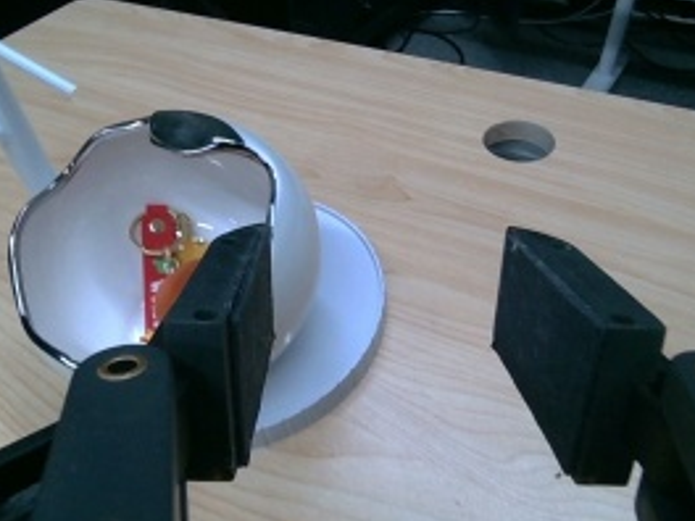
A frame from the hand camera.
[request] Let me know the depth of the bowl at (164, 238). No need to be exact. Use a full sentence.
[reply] Along the camera's viewing axis, the bowl at (164, 238) is 30 centimeters out.
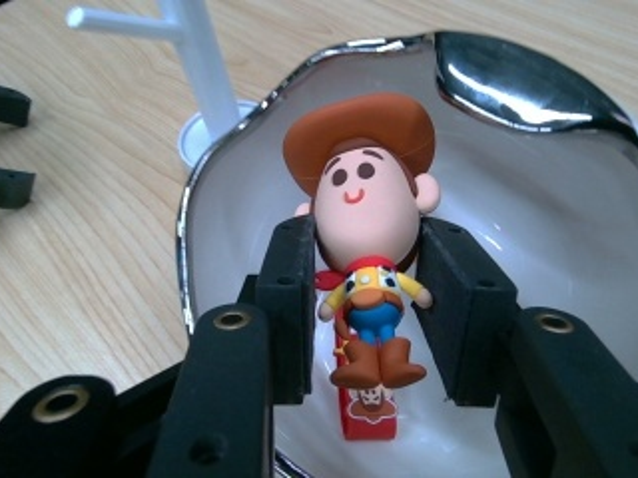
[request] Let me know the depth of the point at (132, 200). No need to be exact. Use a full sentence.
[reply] Along the camera's viewing axis, the point at (132, 200) is 25 centimeters out.
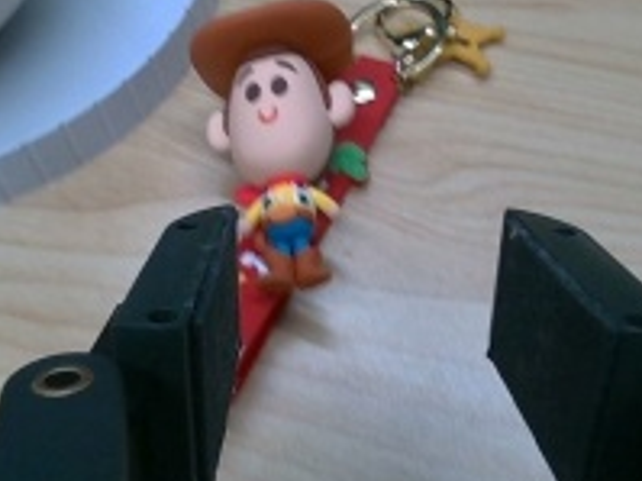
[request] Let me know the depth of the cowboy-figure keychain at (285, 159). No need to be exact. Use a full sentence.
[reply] Along the camera's viewing axis, the cowboy-figure keychain at (285, 159) is 16 centimeters out.
